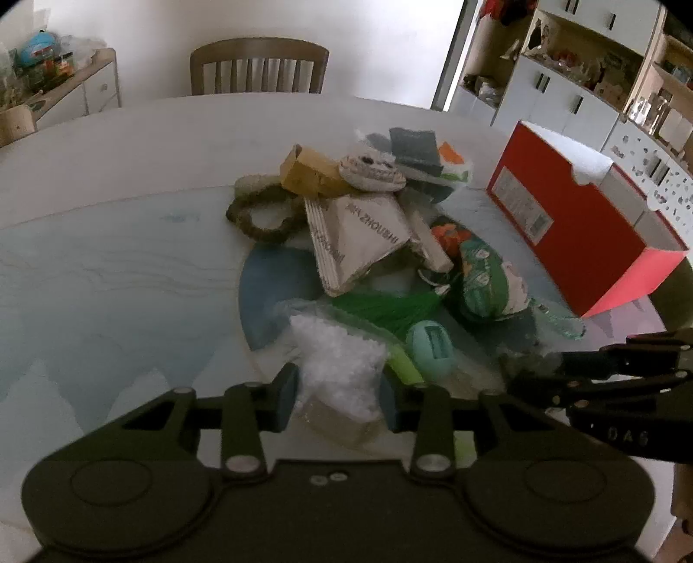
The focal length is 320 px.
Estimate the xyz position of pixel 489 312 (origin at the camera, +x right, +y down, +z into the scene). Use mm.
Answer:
(98, 9, 196)

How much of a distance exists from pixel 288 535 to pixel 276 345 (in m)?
0.16

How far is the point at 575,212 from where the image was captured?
0.24m

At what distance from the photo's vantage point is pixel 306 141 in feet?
1.19

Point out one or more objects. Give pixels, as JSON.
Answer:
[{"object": "braided ring", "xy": [259, 214]}, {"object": "yellow carton", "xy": [305, 171]}]

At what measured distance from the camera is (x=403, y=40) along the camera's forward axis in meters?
0.91

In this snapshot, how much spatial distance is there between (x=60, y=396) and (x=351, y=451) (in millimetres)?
187

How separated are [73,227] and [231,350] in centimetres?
21.1

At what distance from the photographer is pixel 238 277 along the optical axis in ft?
0.74

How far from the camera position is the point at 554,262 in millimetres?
270

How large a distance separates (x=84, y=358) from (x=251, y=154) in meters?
0.27

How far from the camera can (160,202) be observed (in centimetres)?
26.4

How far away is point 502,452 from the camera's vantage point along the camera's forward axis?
2.42 inches

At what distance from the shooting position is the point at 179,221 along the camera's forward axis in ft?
0.83

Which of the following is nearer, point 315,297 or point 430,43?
point 315,297

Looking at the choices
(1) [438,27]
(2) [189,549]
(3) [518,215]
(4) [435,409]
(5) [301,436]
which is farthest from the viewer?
(1) [438,27]

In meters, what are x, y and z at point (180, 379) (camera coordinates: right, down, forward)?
(-0.092, 0.048, 0.176)

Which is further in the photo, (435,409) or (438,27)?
(438,27)
